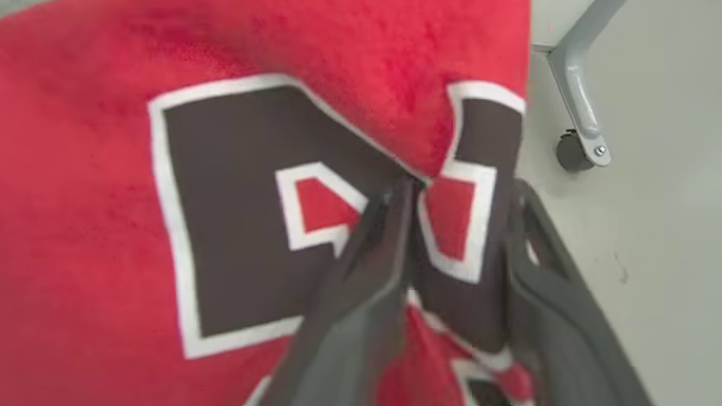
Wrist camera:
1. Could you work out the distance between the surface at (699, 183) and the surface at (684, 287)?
My estimate is 22.2 centimetres.
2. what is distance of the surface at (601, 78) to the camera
Roughly 99.2 centimetres.
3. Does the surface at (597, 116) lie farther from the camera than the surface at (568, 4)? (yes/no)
yes
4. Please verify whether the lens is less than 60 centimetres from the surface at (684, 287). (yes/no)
no
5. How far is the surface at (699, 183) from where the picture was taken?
Roughly 94.0 centimetres.
